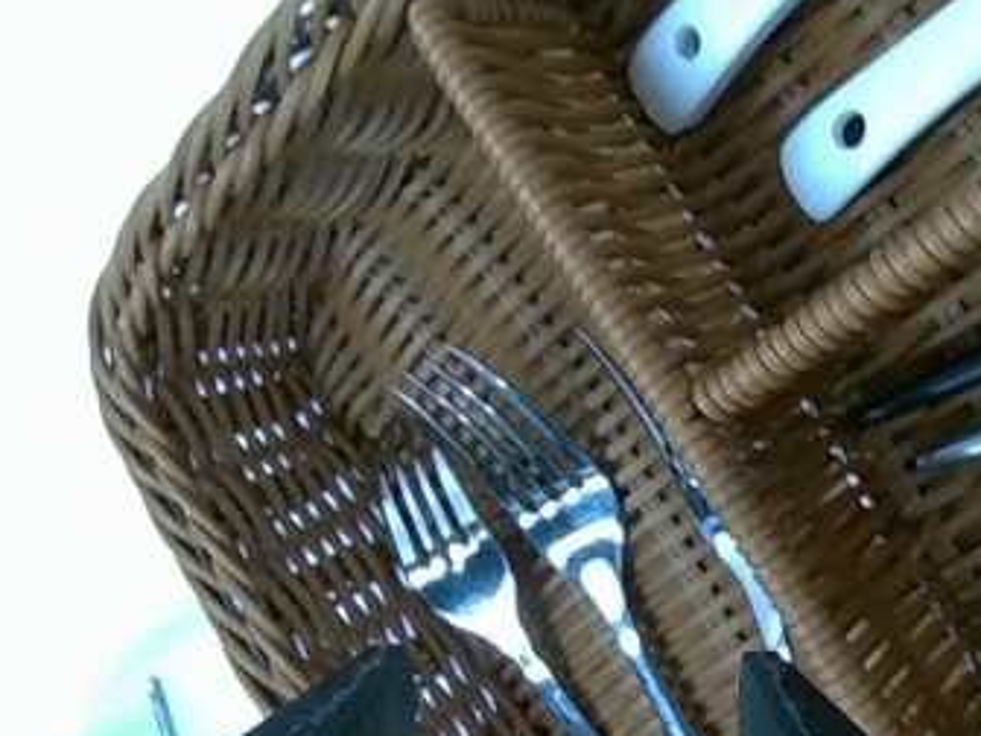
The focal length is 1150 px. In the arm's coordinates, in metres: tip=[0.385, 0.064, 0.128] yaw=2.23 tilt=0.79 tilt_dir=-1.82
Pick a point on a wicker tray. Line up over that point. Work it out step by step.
Wicker tray: pixel (424, 162)
Going straight down, the gripper lands at: (739, 572)
Gap right in the image ≈ -0.103 m
Gap up in the image ≈ 0.067 m
Image right, in the arm's axes = (cos(yaw), sin(yaw)) = (cos(2.23), sin(2.23)) = (-0.612, 0.790)
Image up, in the arm's axes = (-sin(yaw), cos(yaw)) = (-0.790, -0.612)
Move = gap right · image right + gap up · image up = -0.103 · (-0.612, 0.790) + 0.067 · (-0.790, -0.612) = (0.010, -0.122) m
Target = tip + move = (0.385, 0.064) + (0.010, -0.122) = (0.395, -0.058) m
Distance to move = √(0.010² + (-0.122)²) = 0.122 m
Lined up to begin with (within 0.02 m)? 0.122 ≥ 0.02, so no
